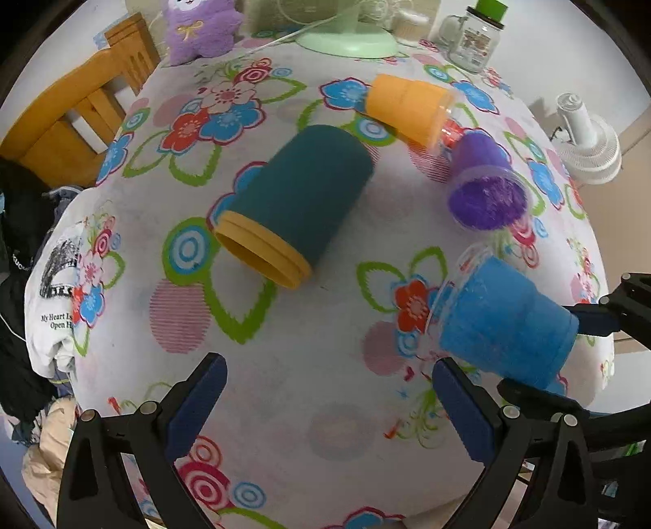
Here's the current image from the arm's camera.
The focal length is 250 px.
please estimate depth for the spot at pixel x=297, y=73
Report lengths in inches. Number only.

9.3

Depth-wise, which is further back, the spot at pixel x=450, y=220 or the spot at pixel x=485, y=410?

spot at pixel x=450, y=220

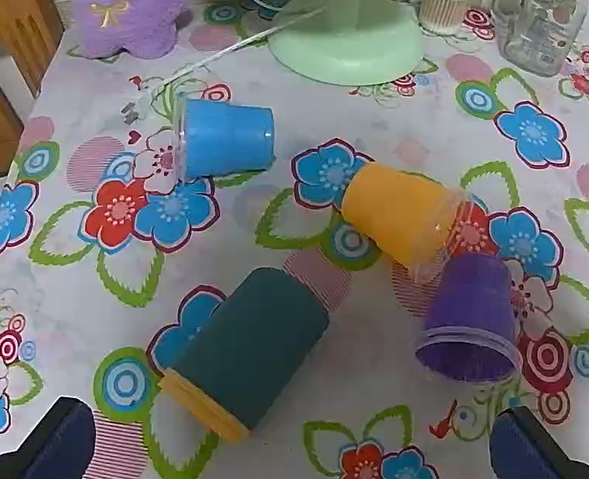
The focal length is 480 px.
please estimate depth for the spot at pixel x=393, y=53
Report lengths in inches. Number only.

18.7

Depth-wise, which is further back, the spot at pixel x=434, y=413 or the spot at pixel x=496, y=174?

spot at pixel x=496, y=174

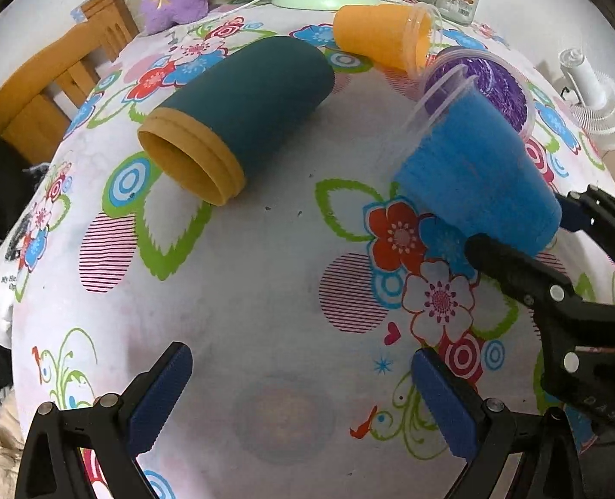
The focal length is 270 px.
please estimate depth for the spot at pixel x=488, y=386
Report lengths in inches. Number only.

3.9

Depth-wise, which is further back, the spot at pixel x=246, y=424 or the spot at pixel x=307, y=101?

spot at pixel x=307, y=101

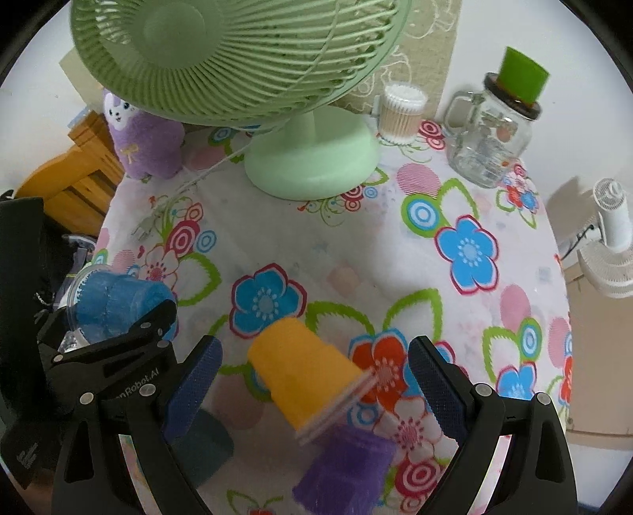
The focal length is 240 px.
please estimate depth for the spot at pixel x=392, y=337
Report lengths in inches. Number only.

8.2

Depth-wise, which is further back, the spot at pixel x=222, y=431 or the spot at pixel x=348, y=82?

spot at pixel x=222, y=431

